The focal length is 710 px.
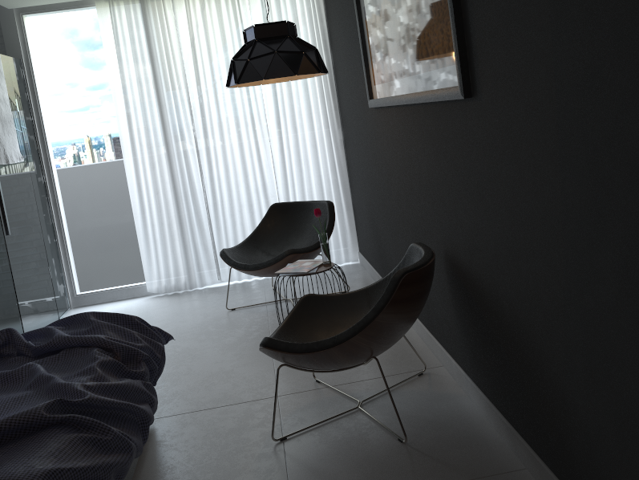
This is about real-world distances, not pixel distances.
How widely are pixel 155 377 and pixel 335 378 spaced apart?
1.08 metres

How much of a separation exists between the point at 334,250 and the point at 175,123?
174 cm

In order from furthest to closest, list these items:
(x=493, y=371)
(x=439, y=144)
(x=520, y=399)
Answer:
(x=439, y=144) → (x=493, y=371) → (x=520, y=399)

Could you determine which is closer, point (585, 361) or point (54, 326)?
point (585, 361)

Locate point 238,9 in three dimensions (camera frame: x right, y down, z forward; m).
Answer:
(-0.67, -1.90, 5.76)

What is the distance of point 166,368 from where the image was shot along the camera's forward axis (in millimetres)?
4223

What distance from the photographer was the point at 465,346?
317cm

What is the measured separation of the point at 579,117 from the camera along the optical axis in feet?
5.66

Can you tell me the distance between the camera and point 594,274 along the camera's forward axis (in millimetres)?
1795

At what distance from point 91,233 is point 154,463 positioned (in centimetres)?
341

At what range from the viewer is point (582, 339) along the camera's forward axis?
1.93 meters

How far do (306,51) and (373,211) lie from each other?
1.53m

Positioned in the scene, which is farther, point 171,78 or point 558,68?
point 171,78

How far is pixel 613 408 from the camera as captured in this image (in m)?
1.82

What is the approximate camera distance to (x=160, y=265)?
6.08 m

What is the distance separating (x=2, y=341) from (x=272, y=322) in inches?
82.9

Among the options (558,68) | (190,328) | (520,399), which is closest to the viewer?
(558,68)

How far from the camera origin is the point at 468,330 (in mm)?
3077

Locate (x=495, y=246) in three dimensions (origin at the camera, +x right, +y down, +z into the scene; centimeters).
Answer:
(63, 2, 253)

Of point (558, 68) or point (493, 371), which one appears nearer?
point (558, 68)

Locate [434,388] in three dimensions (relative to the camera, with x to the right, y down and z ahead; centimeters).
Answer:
(54, 70, 339)

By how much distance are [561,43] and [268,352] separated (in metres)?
1.79

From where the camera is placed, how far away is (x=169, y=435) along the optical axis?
3.31 metres
